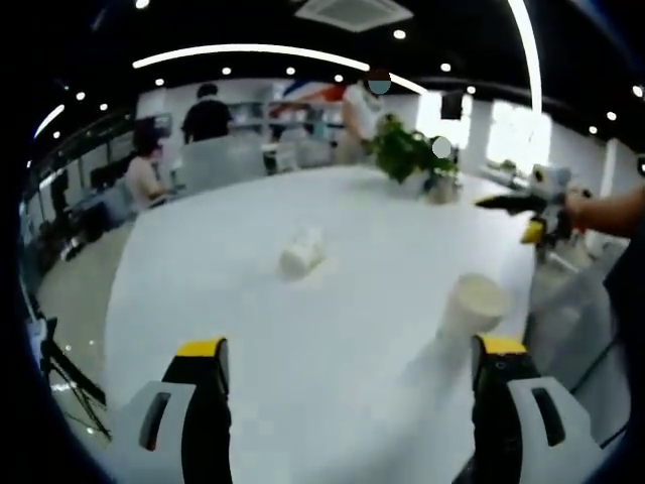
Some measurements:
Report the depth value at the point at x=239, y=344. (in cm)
24.7 cm
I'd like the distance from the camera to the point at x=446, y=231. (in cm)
58.6 cm
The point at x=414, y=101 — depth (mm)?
4855 mm
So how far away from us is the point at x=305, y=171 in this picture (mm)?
1173 mm
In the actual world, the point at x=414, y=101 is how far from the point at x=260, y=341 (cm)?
665.5 cm
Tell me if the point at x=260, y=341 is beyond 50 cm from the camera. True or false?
false
